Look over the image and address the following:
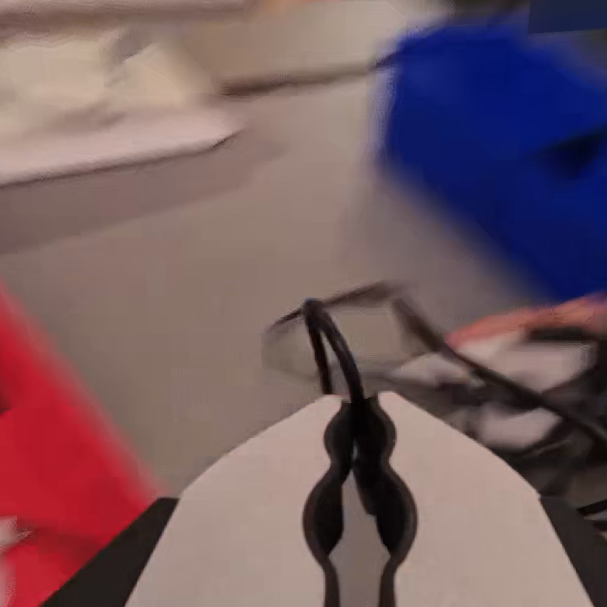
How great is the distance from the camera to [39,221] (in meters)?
0.46

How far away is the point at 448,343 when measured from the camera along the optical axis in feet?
1.19

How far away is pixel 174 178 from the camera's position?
1.736 ft

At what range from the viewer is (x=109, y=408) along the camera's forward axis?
356 mm

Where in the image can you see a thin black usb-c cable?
[334, 352]

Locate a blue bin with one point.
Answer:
[541,154]

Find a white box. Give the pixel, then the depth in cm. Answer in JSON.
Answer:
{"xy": [59, 100], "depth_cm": 54.9}

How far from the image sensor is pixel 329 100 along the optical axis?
68.2 cm

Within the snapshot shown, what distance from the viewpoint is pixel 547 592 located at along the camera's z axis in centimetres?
6.8

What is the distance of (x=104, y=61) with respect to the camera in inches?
24.30
